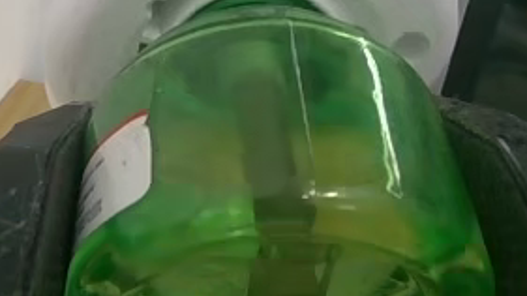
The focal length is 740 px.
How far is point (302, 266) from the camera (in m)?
0.068
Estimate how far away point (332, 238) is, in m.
0.065
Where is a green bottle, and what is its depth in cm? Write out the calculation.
Pixel: (280, 261)
Edge pixels: (84, 181), (481, 239)
Span in pixels = √((481 − 84)² + (239 − 181)²) = 401 px
Real span ≈ 3.9 cm
Depth = focal length × real span ÷ span in pixels = 740 × 3.9 ÷ 401 = 7.2 cm
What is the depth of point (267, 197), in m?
0.065
